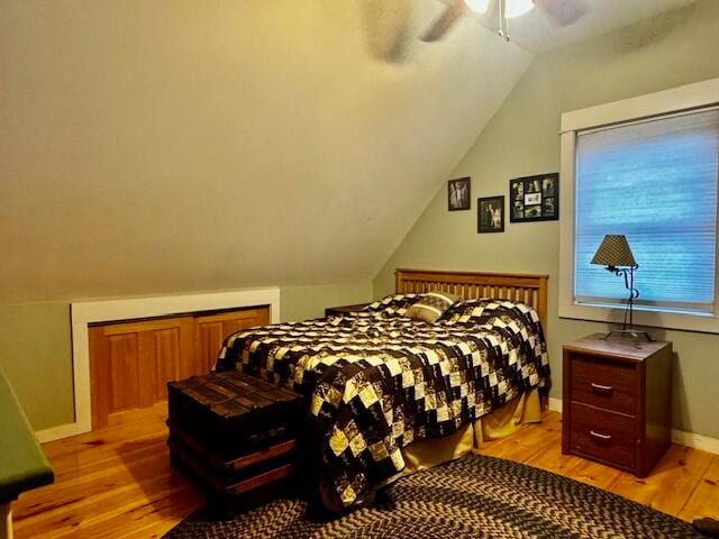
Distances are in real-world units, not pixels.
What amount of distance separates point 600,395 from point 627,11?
2.23m

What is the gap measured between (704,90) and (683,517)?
223 cm

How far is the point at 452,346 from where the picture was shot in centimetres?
261

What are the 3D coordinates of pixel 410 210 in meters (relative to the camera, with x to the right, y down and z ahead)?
(0.46, -0.53, 4.14)

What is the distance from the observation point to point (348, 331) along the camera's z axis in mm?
3074

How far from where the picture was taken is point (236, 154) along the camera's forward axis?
2.75 m

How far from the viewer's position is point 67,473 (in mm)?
2459

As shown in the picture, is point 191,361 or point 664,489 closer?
point 664,489

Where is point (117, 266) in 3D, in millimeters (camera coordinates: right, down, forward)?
(-1549, -18, 2959)

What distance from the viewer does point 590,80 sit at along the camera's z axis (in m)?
3.09

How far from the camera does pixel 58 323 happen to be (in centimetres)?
292

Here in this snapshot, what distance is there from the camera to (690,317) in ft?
8.80

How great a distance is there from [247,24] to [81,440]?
2.66 meters

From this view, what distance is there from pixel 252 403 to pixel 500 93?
2.88 m

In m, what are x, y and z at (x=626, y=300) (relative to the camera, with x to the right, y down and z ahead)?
(1.73, 0.20, 2.99)

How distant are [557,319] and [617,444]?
1.02 metres

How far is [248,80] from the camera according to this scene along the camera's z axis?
2434mm

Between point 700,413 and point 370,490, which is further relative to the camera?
point 700,413

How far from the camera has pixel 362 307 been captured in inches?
161

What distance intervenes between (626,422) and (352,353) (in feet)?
4.81

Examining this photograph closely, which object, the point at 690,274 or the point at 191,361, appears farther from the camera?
the point at 191,361

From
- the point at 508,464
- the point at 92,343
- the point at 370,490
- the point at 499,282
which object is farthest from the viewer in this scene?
the point at 499,282

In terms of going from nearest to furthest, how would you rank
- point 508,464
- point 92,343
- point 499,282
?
point 508,464 < point 92,343 < point 499,282
